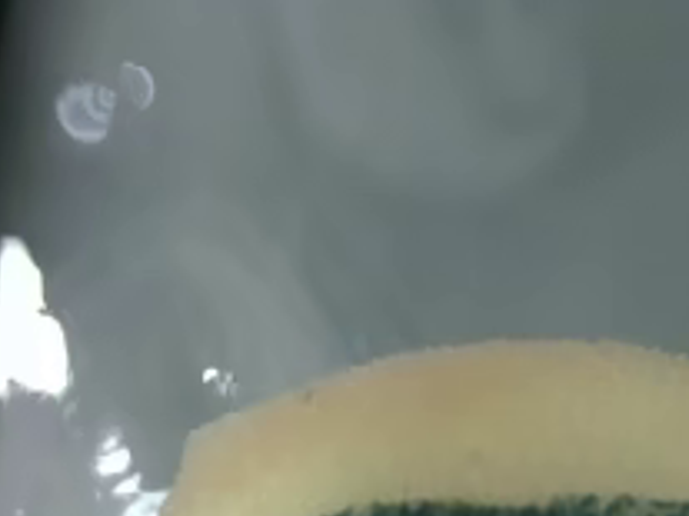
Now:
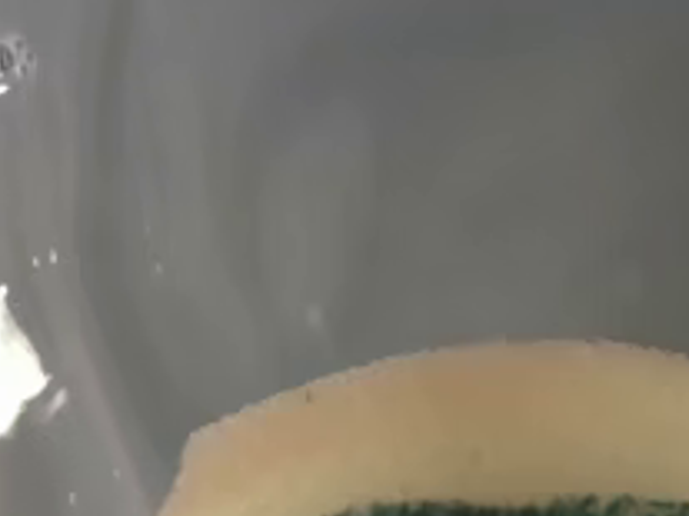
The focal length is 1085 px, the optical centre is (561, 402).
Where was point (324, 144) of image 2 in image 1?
[497, 188]
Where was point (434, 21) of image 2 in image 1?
[599, 89]
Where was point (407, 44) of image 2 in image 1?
[575, 107]
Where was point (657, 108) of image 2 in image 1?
out of view
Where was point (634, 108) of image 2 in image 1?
out of view
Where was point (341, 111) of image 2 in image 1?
[513, 161]
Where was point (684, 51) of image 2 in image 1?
out of view
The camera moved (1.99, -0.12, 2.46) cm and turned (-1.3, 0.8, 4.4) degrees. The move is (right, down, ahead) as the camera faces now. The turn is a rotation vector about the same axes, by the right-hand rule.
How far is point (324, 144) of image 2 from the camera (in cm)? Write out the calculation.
In image 1: (497, 188)
Lens distortion: small
Corrected for the turn = (497, 188) rotated by (1.3, -0.8, -4.4) degrees = (464, 168)
Parallax in x = 464 - 324 = 140 px
Pixels from centre = 464 - 561 = -97 px
Depth = (focal length × move right - pixels from centre × move ahead) / parallax = (1085 × 1.99 - (-97) × 2.46) / 140 = (2159.15 - (-238.62)) / 140 = 2397.77 / 140 = 17.1 cm
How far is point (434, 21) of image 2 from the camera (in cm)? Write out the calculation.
In image 1: (599, 89)
Lens distortion: small
Corrected for the turn = (599, 89) rotated by (1.3, -0.8, -4.4) degrees = (559, 61)
Parallax in x = 559 - 434 = 125 px
Pixels from centre = 559 - 561 = -2 px
Depth = (focal length × move right - pixels from centre × move ahead) / parallax = (1085 × 1.99 - (-2) × 2.46) / 125 = (2159.15 - (-4.92)) / 125 = 2164.07 / 125 = 17.3 cm
